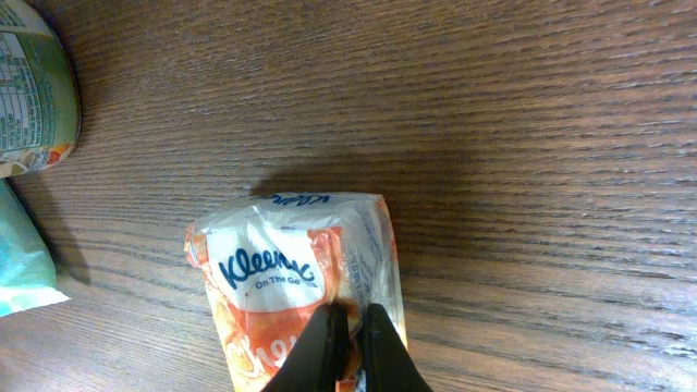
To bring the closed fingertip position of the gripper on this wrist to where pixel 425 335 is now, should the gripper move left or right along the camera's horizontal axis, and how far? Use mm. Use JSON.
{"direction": "right", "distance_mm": 23}

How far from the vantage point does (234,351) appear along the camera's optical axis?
9.8 centimetres

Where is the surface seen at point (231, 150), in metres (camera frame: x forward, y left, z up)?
(0.114, 0.037, 0.014)

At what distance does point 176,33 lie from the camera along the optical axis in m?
0.111

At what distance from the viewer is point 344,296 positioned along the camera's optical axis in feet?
0.270

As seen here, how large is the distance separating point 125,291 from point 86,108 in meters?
0.082

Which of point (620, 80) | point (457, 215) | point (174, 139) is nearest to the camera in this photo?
point (620, 80)

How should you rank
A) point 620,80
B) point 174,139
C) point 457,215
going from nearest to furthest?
point 620,80 < point 457,215 < point 174,139

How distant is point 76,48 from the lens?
13.1 centimetres

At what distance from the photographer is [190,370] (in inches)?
6.19

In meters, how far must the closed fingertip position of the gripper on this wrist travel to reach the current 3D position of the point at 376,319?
0.016

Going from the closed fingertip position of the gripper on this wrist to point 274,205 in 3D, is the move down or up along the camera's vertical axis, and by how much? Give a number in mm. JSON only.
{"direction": "up", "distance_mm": 32}

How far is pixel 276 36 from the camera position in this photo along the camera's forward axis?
0.318ft

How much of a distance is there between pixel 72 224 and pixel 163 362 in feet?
0.255

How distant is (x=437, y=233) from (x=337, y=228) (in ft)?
0.095

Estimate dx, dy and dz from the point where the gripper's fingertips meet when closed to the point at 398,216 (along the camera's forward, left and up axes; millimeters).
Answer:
(1, -14, 29)

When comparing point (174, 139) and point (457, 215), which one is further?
point (174, 139)

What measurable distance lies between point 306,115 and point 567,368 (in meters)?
0.095

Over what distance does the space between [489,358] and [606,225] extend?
0.152 ft

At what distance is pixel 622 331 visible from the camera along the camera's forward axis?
3.18 inches

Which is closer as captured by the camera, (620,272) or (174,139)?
(620,272)

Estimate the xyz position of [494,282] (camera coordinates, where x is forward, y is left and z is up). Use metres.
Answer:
(0.090, -0.038, -0.023)

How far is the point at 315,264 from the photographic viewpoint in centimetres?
8.3

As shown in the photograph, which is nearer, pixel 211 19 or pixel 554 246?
pixel 554 246

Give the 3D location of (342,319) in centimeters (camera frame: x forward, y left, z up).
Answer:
(8.1, 0.1, -2.9)

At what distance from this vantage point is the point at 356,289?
3.24 inches
